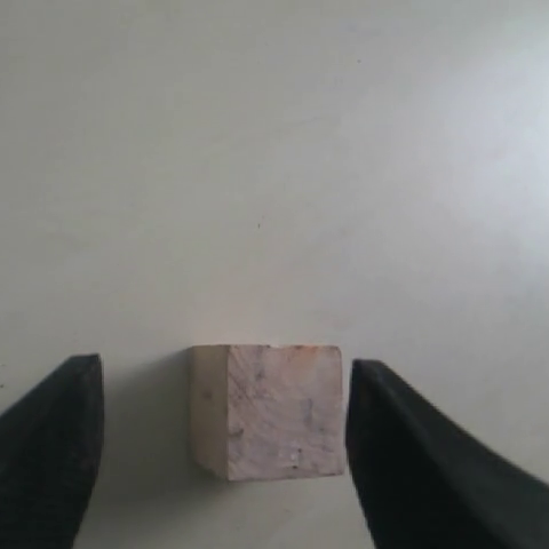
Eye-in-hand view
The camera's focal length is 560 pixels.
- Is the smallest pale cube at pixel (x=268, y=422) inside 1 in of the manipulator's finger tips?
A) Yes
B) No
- B
